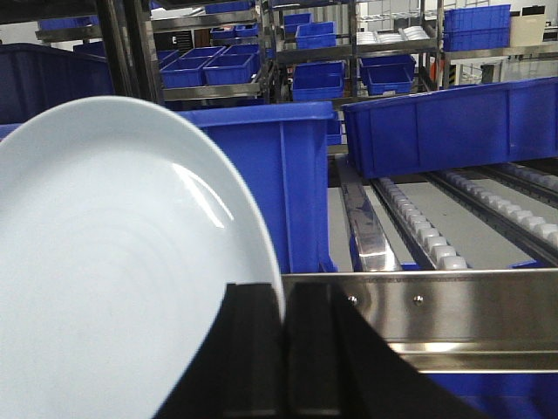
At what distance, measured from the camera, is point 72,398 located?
0.17m

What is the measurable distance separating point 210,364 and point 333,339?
0.086ft

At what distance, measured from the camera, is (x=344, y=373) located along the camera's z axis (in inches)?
3.20

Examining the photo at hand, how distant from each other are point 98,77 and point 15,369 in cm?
100.5

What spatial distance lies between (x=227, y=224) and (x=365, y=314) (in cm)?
25.9

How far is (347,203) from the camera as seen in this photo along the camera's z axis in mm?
631

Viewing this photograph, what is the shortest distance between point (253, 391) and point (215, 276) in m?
0.09

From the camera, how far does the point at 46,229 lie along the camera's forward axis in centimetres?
18.3

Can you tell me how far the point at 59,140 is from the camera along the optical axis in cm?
17.1

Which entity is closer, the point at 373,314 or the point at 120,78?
the point at 373,314

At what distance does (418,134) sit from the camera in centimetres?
94.4

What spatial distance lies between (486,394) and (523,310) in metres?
0.78

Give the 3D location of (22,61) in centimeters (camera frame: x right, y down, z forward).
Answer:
(-46.8, -24.2, 78.8)

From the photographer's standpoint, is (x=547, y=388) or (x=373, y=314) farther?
(x=547, y=388)

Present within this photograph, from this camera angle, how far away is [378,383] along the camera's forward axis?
2.82 inches

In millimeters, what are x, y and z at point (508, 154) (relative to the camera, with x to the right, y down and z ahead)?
(498, -86, 939)

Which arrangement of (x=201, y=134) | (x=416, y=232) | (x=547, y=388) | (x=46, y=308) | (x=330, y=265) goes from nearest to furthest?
1. (x=201, y=134)
2. (x=46, y=308)
3. (x=330, y=265)
4. (x=416, y=232)
5. (x=547, y=388)

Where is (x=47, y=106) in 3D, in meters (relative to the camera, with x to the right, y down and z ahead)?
(-0.462, -0.177, 0.864)

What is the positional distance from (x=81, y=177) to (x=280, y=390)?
0.449 ft

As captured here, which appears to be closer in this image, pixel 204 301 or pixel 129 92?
pixel 204 301

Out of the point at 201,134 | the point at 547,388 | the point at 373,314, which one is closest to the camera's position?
the point at 201,134

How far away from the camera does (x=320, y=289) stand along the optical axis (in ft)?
0.36

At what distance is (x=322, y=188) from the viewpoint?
0.39 metres
